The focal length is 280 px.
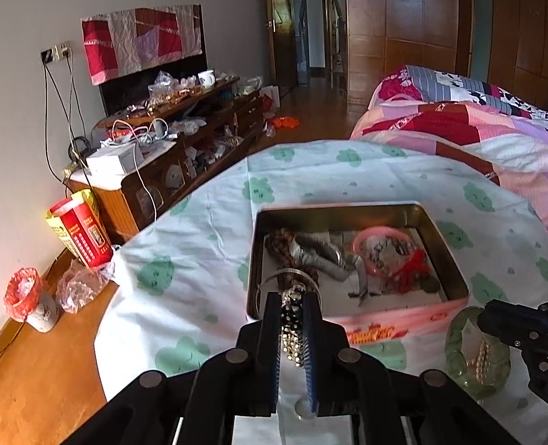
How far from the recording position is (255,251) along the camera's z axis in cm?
27.2

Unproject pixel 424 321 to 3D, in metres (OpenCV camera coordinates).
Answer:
(0.127, 0.084, 0.203)

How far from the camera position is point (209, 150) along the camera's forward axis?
161.7cm

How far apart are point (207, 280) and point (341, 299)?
0.140 m

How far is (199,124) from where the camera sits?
1.371m

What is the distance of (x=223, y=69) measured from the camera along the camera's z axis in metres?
2.066

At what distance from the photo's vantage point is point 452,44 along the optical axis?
1.987m

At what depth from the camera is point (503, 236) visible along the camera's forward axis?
0.290m

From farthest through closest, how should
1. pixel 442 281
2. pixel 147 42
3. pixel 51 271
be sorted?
pixel 147 42
pixel 51 271
pixel 442 281

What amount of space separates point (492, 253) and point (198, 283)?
357 mm

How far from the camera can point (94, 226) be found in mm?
1075

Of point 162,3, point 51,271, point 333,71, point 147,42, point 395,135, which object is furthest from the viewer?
point 333,71

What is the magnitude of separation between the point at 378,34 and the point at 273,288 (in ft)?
9.919

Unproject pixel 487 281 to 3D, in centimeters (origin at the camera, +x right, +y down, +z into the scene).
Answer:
(24.2, 6.6, 24.6)

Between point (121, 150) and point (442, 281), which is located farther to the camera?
point (121, 150)

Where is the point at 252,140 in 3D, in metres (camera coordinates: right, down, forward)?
(-0.163, -0.600, 2.004)

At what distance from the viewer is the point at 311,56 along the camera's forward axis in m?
4.378

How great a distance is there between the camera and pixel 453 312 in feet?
0.646

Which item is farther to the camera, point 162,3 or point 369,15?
point 369,15

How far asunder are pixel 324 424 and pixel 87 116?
1.526m

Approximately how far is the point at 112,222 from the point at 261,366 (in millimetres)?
1325

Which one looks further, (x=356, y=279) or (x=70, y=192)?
(x=70, y=192)

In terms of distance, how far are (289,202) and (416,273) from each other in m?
0.204
